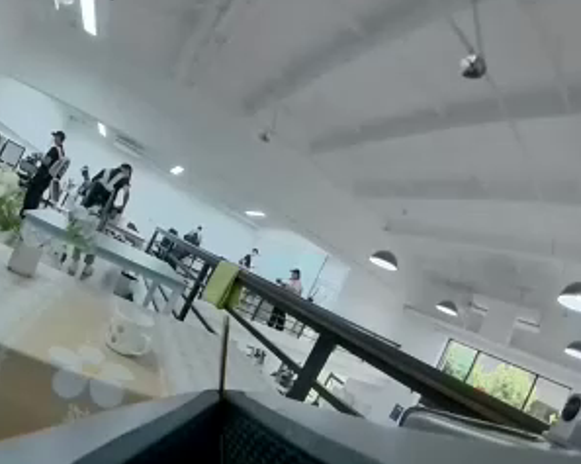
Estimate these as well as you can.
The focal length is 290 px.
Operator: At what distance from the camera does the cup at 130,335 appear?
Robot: Around 0.536 m.
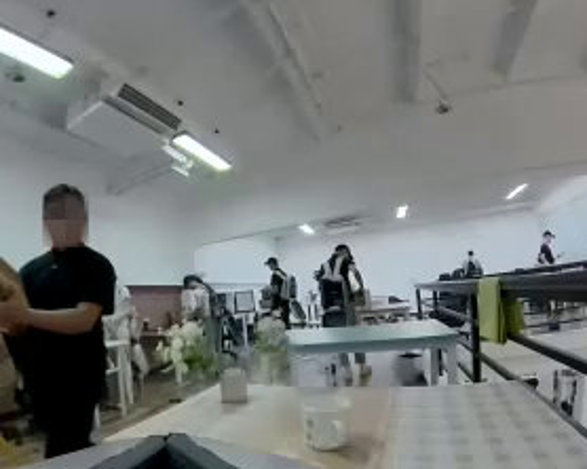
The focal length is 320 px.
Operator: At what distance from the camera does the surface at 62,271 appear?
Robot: Around 0.934 m.
